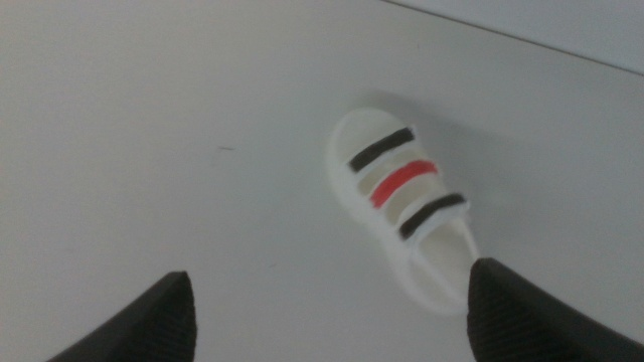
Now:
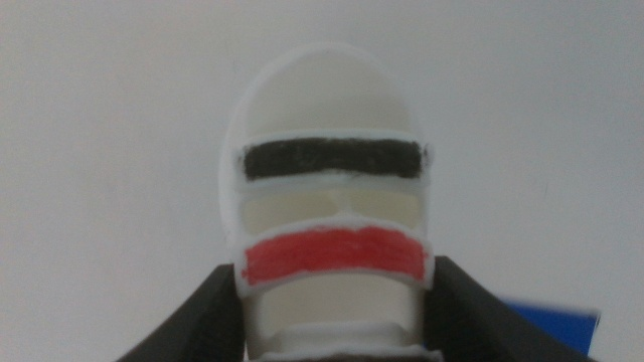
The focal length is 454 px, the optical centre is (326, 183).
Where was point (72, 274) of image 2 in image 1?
out of view
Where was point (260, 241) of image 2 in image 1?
moved
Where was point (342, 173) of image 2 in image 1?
moved
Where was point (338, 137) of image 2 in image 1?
moved
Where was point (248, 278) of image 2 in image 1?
moved
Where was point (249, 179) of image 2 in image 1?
moved
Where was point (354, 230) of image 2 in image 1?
moved
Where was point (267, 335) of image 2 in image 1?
moved
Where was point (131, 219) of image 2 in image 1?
out of view
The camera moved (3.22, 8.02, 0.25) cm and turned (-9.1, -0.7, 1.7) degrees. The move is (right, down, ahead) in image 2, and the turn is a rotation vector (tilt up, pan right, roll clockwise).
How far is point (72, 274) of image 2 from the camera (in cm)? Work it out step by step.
Match in image 1: out of view, so can't triangulate
Depth ≈ 26.4 cm
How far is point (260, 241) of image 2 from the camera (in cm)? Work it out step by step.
Match in image 1: it moved, so can't triangulate
Depth ≈ 9.6 cm
